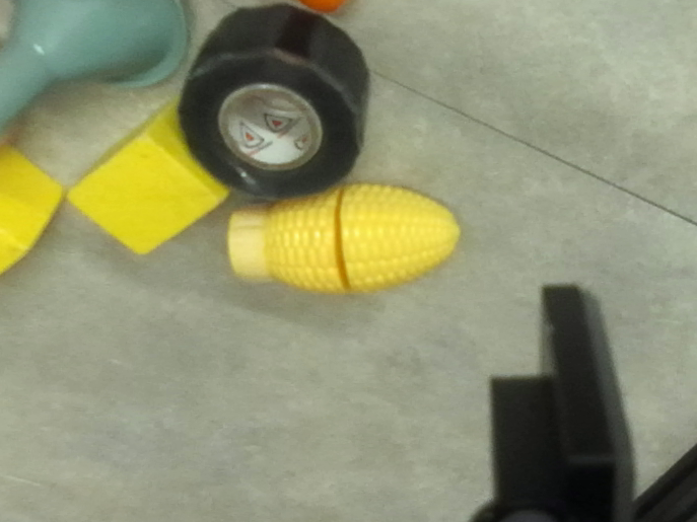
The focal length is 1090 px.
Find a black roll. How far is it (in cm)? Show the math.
Position in the image: (278, 82)
Edge pixels: (247, 192), (307, 11)
Span in pixels = sqrt((307 - 247)**2 + (192 - 11)**2) = 191 px
Physical span ~ 6.2 cm
Depth = focal length * physical span / span in pixels = 1090 * 6.2 / 191 = 35.4 cm
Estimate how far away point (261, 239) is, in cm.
37.4
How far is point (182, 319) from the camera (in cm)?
44.3
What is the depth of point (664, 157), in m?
0.379
